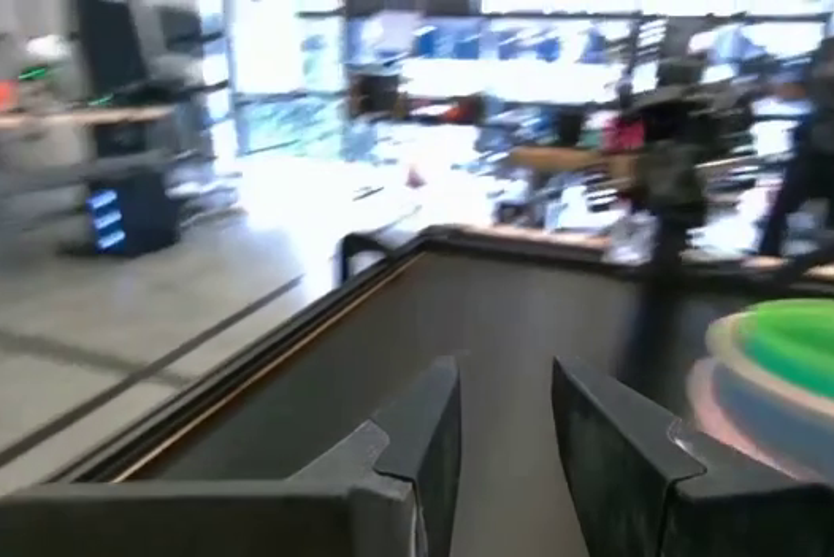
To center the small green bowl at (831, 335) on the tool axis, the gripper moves 214mm right and 74mm down.
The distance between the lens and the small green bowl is 305mm.
